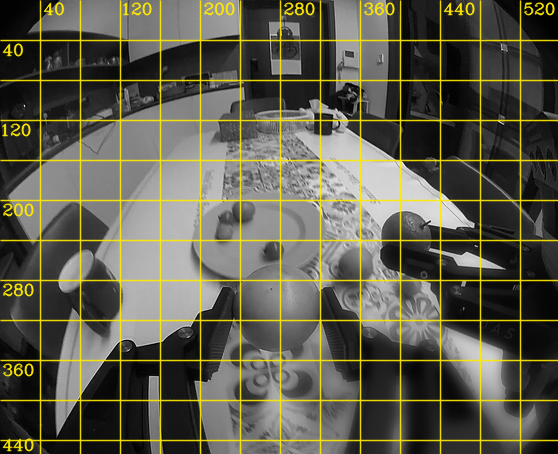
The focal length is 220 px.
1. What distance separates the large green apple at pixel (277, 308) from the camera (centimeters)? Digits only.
9.4
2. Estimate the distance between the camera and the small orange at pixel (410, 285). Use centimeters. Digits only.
24.1
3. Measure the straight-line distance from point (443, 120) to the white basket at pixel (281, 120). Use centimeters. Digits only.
224.0
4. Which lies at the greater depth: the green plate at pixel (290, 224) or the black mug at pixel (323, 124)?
black mug
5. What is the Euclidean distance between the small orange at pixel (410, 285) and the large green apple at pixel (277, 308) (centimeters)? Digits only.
23.4
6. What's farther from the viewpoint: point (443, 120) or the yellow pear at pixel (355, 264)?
point (443, 120)
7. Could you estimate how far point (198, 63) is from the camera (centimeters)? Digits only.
143.5
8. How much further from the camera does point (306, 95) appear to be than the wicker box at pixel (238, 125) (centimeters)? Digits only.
123.2
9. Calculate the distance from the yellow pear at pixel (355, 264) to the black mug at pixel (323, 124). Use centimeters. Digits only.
77.0
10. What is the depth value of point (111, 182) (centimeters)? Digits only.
97.0
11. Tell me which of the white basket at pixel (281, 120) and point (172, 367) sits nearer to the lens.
point (172, 367)
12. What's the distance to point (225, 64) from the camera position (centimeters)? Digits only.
150.8
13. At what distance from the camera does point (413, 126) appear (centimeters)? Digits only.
155.9
